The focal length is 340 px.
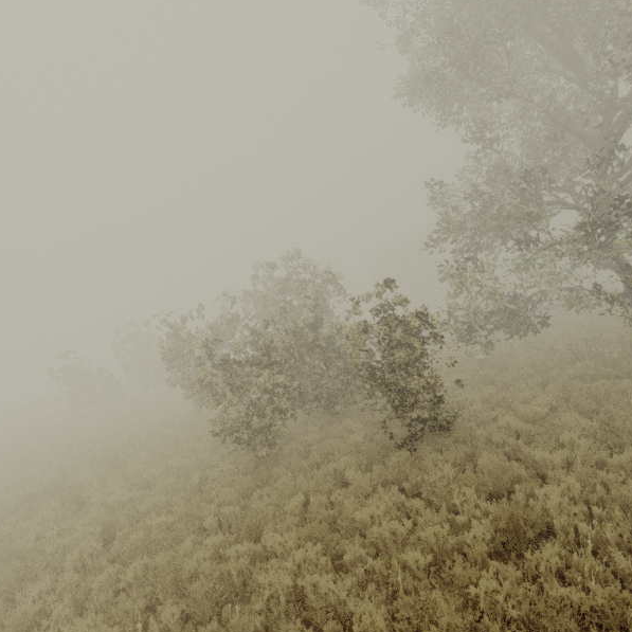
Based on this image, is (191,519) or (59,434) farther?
(59,434)

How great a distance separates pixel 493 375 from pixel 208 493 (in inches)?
463

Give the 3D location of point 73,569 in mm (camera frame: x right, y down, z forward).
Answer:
(-4701, 4890, 6535)

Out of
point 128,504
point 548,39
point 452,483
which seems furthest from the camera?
point 548,39

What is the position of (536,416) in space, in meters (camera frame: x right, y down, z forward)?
(5.72, 2.63, 9.06)

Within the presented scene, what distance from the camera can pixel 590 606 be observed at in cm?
412

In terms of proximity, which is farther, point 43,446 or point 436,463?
point 43,446

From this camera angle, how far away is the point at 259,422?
31.5 ft

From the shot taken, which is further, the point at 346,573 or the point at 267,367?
the point at 267,367

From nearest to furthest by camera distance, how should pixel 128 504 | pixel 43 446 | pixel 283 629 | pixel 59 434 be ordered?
pixel 283 629, pixel 128 504, pixel 43 446, pixel 59 434

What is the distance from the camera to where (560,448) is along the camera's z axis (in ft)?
25.9

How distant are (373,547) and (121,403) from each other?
31908 mm

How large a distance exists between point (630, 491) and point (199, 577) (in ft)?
23.7

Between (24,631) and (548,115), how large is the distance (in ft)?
63.3

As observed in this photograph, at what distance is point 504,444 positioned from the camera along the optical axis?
816cm

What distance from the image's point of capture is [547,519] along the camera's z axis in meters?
5.55

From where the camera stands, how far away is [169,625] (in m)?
5.01

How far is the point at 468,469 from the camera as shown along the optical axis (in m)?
7.18

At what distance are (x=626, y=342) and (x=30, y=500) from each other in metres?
22.5

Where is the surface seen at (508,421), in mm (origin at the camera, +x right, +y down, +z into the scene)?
(4989, 2759, 9020)

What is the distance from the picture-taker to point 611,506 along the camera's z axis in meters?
5.39

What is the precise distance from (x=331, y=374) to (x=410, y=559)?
780 cm
